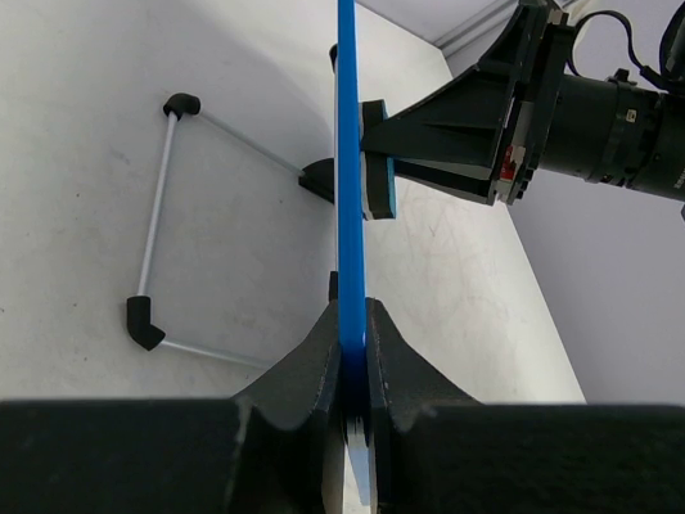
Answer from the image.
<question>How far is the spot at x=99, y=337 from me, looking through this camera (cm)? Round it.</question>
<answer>Approximately 22 centimeters.</answer>
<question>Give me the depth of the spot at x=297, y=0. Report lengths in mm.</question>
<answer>Approximately 480 millimeters.</answer>
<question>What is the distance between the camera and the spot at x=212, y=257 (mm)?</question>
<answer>Approximately 287 millimeters.</answer>
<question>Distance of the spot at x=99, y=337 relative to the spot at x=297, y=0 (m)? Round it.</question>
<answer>Approximately 0.38 meters.</answer>
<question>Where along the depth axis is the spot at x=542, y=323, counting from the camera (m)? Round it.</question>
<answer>Approximately 0.70 meters.</answer>
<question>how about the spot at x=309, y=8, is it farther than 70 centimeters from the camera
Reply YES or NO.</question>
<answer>NO.</answer>
